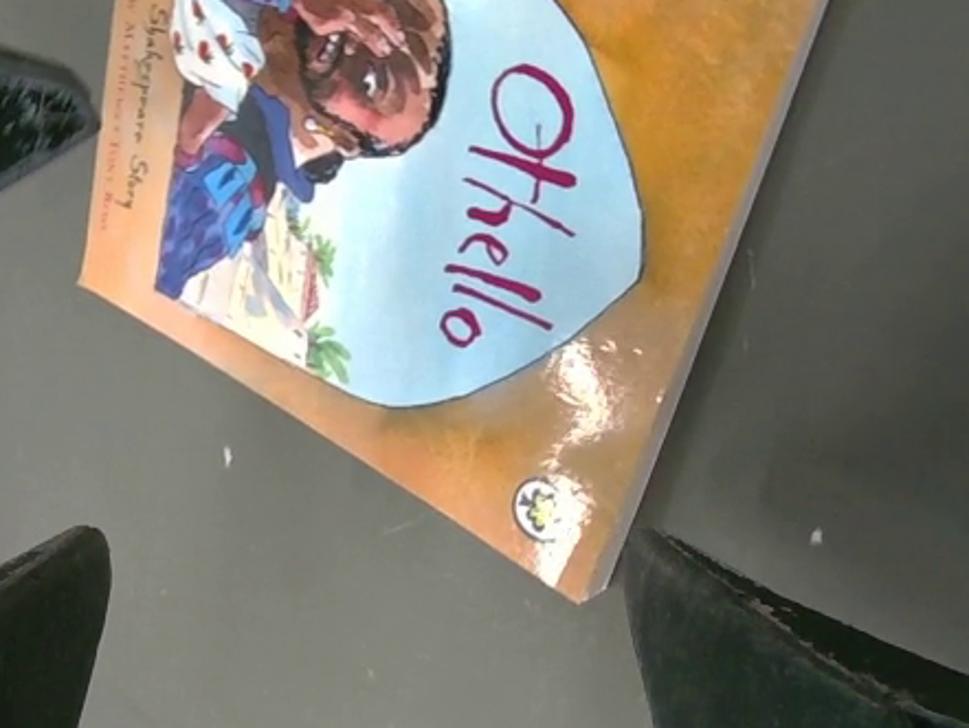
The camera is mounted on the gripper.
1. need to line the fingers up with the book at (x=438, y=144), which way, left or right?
right
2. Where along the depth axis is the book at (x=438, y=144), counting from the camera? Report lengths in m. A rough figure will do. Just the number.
0.18
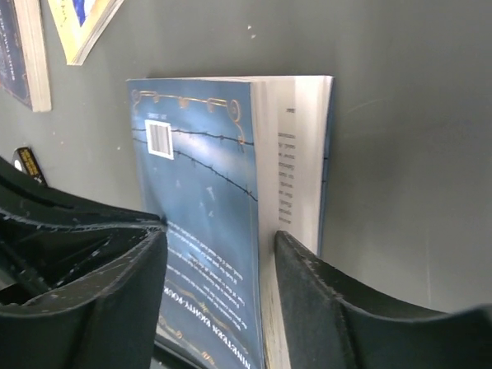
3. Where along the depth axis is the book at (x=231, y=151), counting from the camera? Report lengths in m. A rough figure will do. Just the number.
0.15
